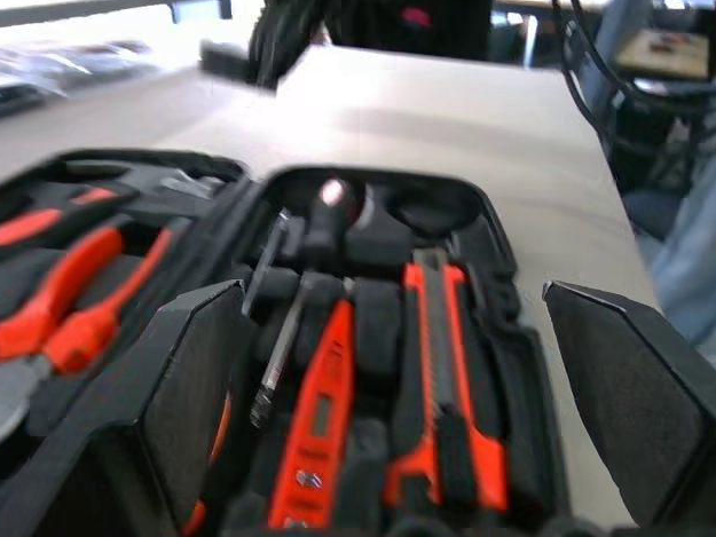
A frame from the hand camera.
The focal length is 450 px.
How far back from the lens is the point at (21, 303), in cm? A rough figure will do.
19
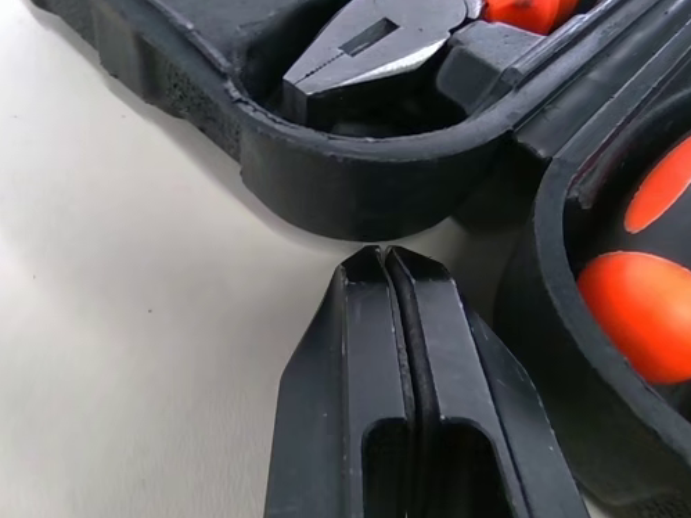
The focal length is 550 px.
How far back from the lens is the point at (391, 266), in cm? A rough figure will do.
9
